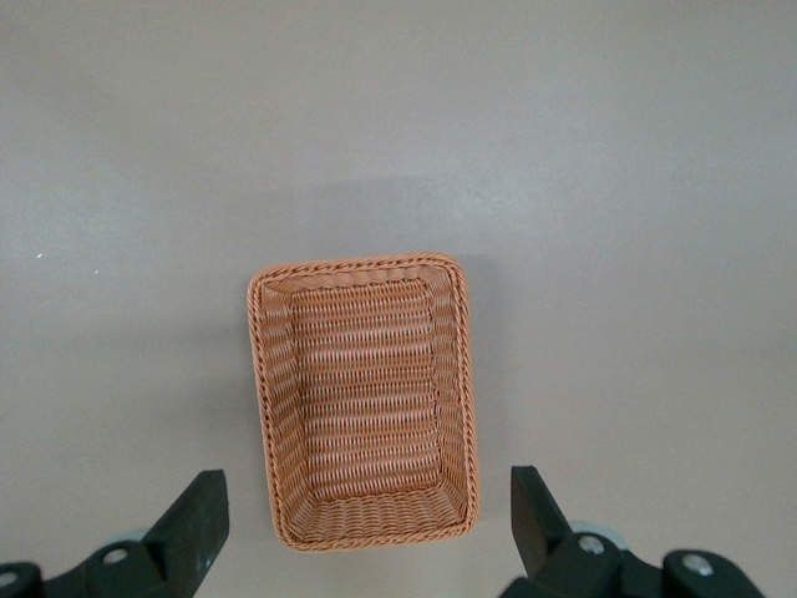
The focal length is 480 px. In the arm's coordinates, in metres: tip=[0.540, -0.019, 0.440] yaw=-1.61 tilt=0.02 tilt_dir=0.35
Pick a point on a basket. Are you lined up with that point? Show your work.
Basket: at (361, 343)
Spot straight below the gripper: (392, 315)
Offset right in the picture: about -0.039 m
Offset up in the picture: about -0.034 m
Picture right, in the arm's axes = (cos(yaw), sin(yaw)) = (cos(-1.61), sin(-1.61)) = (-0.039, -0.999)
Picture up, in the arm's axes = (-sin(yaw), cos(yaw)) = (0.999, -0.039)
Move = offset right * picture right + offset up * picture up = -0.039 * (-0.039, -0.999) + (-0.034) * (0.999, -0.039) = (-0.032, 0.040) m
Target = tip + move = (0.540, -0.019) + (-0.032, 0.040) = (0.508, 0.021) m
Length of the move = sqrt((-0.032)^2 + 0.040^2) = 0.051 m
Lined up (within 0.02 m)? 0.051 >= 0.02, so no
